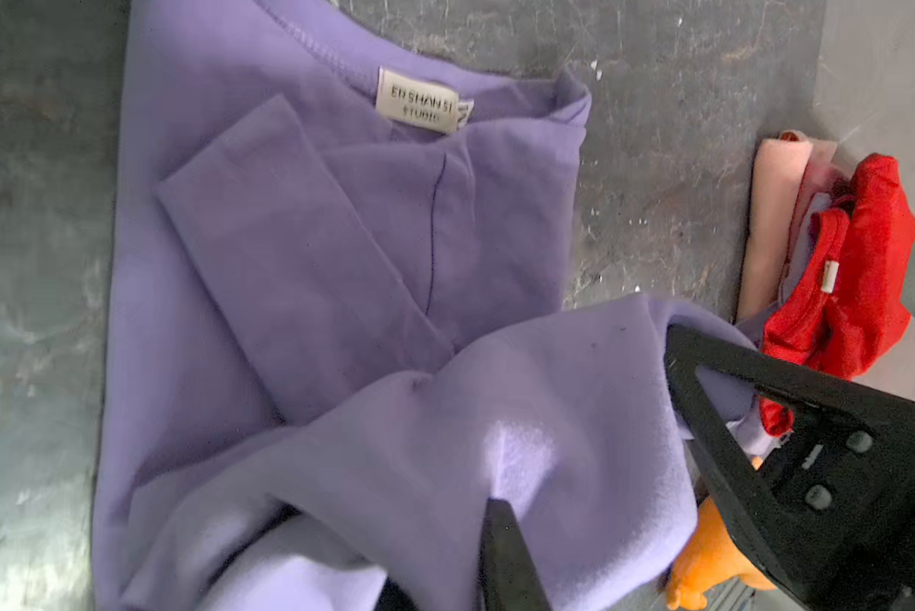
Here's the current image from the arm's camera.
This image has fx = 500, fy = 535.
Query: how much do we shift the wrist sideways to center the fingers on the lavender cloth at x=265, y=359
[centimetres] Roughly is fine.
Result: Close to 6 centimetres left.
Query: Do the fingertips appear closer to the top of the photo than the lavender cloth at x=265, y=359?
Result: No.
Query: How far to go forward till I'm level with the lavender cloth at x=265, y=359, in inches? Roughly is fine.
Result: Roughly 3 inches ahead of the tips.
